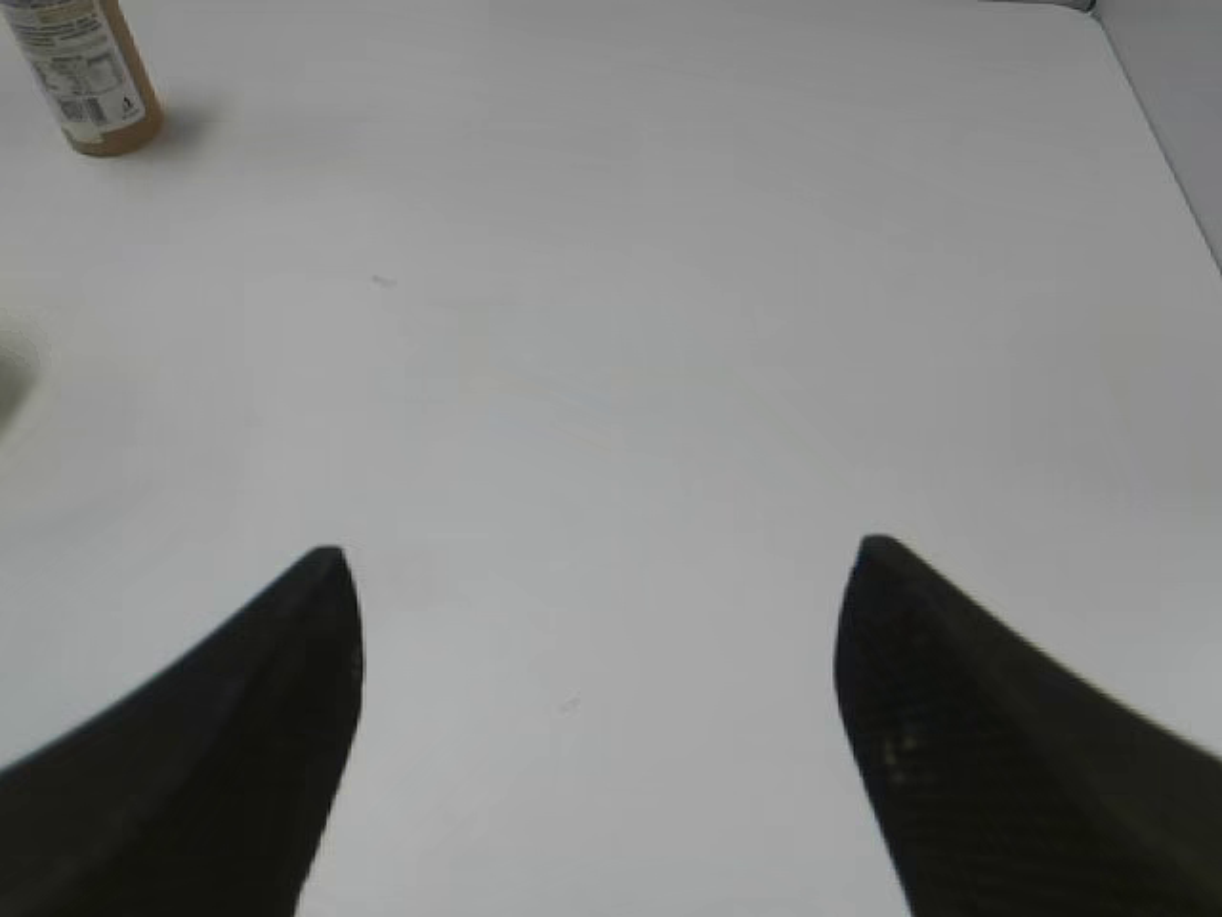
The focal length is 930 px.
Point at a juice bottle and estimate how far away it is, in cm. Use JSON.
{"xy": [84, 77], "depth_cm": 46.1}
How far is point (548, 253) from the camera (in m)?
0.459
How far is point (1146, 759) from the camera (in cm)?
7.4
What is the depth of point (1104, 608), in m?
0.347
